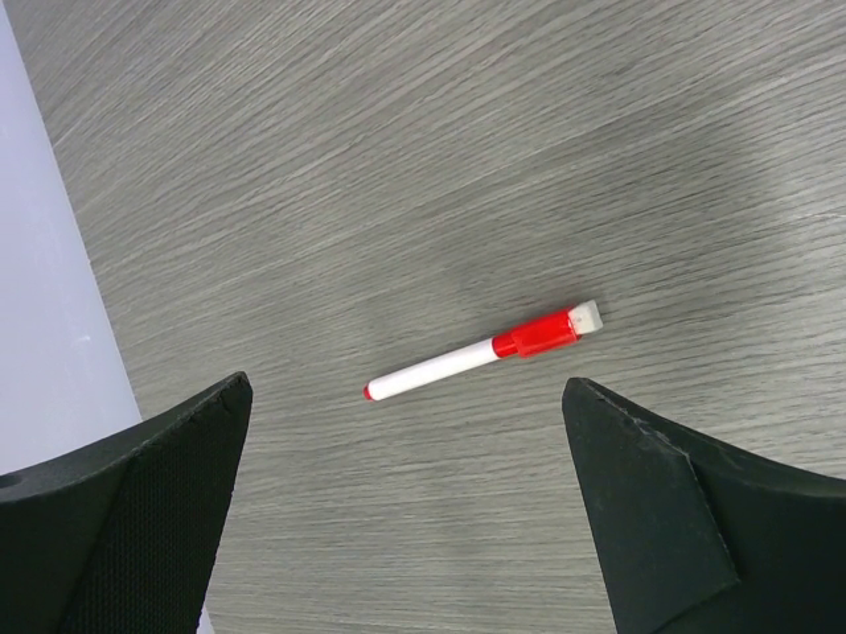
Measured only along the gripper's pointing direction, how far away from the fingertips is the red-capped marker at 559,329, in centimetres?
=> 3
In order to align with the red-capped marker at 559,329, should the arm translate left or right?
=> right
